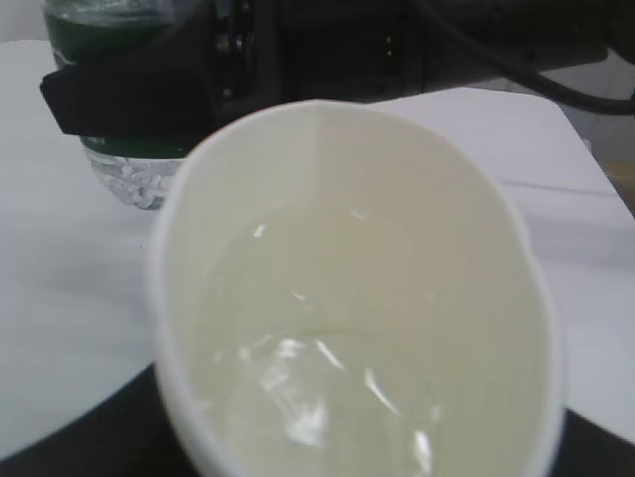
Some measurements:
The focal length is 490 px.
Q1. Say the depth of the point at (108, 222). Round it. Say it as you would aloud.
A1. Twenty-seven centimetres.

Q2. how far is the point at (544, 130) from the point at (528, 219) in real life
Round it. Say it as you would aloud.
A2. Fifteen centimetres.

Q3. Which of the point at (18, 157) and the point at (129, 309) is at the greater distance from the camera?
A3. The point at (18, 157).

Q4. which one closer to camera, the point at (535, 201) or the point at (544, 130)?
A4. The point at (535, 201).

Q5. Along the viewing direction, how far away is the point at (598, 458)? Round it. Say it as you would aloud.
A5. Six centimetres.

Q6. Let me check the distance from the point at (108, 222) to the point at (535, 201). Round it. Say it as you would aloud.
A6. Twenty-six centimetres.

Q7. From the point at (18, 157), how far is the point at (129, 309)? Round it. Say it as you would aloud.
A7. Eighteen centimetres.

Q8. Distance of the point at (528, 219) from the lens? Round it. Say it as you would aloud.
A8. Thirty centimetres.

